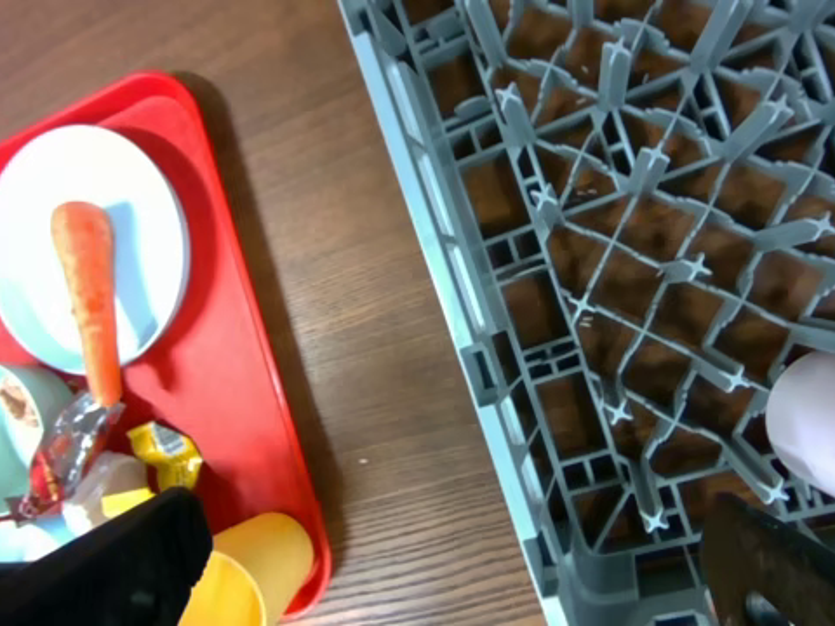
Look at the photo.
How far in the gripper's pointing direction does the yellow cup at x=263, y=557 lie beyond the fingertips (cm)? 18.1 cm
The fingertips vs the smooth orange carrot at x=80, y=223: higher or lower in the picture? lower
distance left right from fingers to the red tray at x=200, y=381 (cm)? 18.7 cm left
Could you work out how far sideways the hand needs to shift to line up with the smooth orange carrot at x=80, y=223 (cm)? 26.1 cm left
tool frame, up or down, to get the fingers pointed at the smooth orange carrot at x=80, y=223 down
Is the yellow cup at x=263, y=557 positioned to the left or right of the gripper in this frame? left
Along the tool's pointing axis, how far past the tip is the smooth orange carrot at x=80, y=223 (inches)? 12.2 in
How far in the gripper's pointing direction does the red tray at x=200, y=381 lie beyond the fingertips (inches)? 11.3 in
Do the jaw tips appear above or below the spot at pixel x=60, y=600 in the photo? above
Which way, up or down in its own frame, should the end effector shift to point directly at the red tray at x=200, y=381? down
